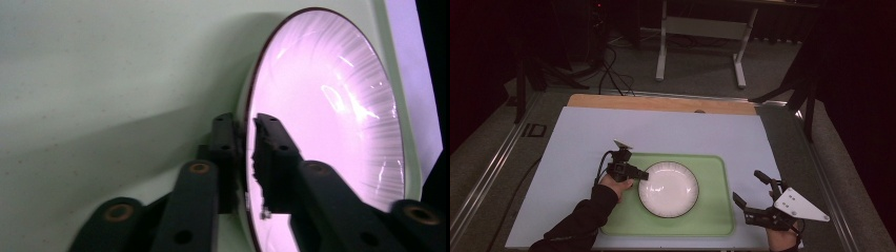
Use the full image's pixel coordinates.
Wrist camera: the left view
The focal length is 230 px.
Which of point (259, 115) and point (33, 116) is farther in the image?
point (259, 115)

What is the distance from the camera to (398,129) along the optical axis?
19.2cm

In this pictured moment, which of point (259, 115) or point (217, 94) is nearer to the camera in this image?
point (259, 115)

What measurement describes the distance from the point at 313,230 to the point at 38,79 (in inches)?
4.05

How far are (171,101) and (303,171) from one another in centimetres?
6.8

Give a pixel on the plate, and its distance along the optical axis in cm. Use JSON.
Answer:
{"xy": [330, 105], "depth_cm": 17.8}

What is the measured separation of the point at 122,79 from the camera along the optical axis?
97 millimetres

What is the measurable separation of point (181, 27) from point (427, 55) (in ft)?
1.69

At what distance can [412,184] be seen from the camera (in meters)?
0.28

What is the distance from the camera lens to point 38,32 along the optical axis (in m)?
0.08

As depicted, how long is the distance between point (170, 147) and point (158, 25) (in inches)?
2.28

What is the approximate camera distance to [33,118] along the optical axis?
0.258 feet

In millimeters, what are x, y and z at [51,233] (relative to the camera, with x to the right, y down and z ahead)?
(-60, 38, 79)

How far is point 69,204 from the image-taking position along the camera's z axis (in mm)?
83

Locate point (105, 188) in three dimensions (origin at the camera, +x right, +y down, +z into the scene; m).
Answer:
(-0.047, 0.025, 0.090)

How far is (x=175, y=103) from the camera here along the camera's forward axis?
0.362ft

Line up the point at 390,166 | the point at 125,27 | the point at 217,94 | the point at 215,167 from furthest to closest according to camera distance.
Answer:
1. the point at 390,166
2. the point at 217,94
3. the point at 125,27
4. the point at 215,167

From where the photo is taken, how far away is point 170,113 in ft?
0.35
